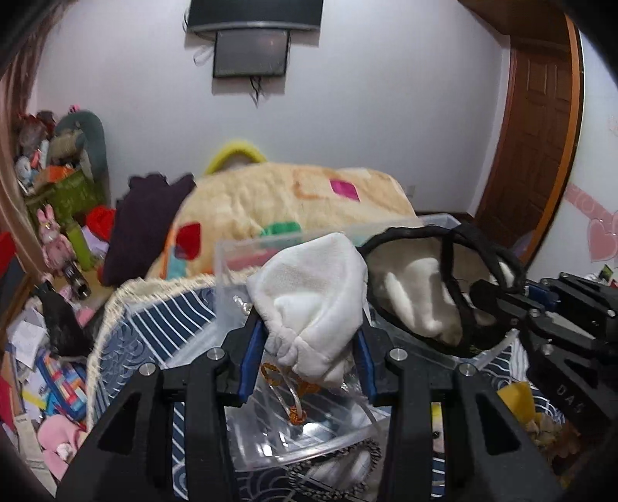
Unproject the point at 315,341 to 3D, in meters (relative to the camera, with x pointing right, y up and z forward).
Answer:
(0.002, -0.034, 0.084)

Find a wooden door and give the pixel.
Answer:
(537,135)

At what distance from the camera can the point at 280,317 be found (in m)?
0.094

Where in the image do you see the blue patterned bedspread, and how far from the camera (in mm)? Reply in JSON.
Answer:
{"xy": [155, 328], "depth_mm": 186}

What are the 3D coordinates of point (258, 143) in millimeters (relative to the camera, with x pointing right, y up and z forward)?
(-298, 625, 1281)

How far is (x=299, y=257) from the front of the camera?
10.1 cm

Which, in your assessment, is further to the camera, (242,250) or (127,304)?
(127,304)

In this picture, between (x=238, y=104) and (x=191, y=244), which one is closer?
(x=191, y=244)

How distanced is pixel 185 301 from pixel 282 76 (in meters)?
1.271

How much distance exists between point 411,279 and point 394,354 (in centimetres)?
9.3

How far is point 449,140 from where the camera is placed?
150.1cm

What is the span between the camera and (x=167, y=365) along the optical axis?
0.528 feet

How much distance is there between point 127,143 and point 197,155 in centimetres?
49.8

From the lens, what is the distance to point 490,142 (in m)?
1.549

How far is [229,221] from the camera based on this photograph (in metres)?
0.516

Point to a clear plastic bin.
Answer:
(294, 425)

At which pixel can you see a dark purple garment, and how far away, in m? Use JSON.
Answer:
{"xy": [143, 228], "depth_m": 0.480}

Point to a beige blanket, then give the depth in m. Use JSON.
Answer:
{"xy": [286, 197], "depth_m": 0.594}

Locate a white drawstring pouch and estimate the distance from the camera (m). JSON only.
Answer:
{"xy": [313, 297], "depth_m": 0.095}

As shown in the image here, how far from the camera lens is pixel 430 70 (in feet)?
3.713

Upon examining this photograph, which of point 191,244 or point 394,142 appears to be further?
point 394,142

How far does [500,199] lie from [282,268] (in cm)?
231.7

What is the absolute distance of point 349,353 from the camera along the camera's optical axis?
0.300ft
